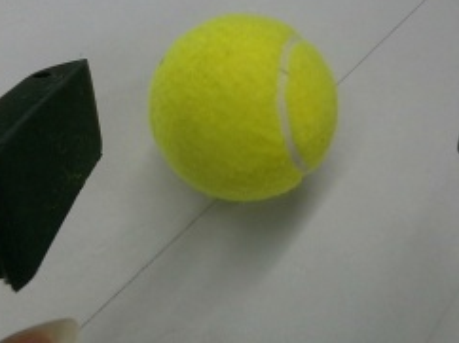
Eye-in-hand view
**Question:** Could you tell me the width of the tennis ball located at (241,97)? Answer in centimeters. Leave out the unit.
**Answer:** 6.0

